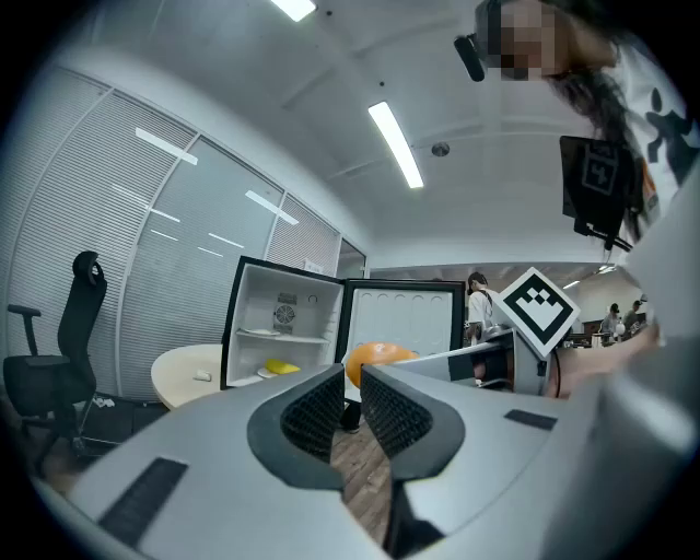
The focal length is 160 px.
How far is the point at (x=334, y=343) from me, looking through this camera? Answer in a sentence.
The point at (x=334, y=343) sits 0.609 meters from the camera.
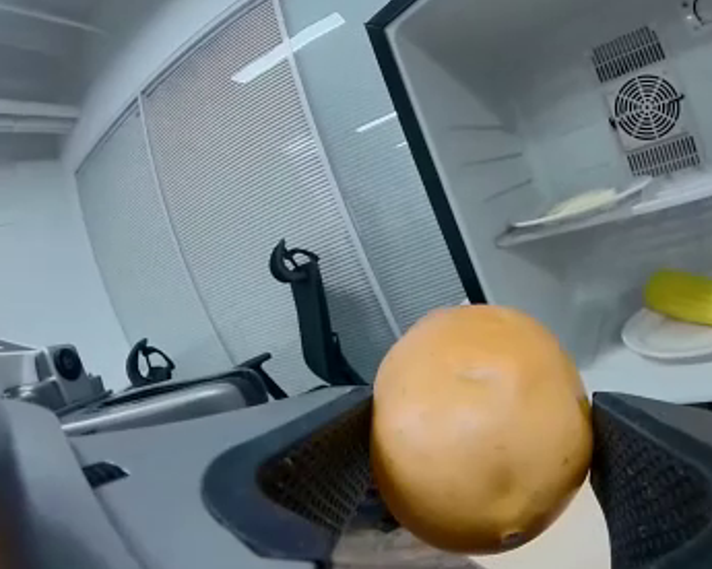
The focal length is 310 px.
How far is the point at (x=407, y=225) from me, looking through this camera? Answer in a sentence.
The point at (x=407, y=225) sits 1.316 meters from the camera.
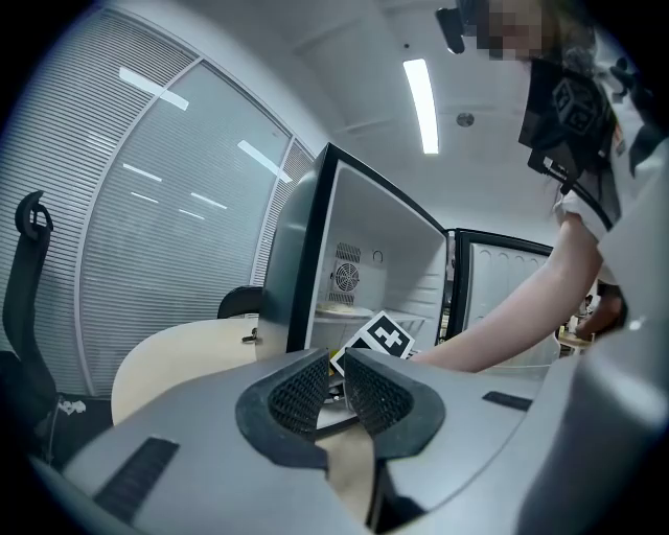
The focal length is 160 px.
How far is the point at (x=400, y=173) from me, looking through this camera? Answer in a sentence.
The point at (x=400, y=173) sits 2.692 meters from the camera.
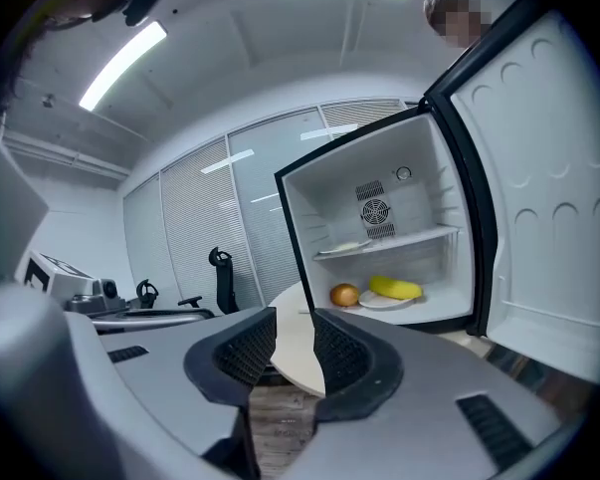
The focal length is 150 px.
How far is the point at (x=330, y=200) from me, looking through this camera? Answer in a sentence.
The point at (x=330, y=200) sits 0.521 meters from the camera.
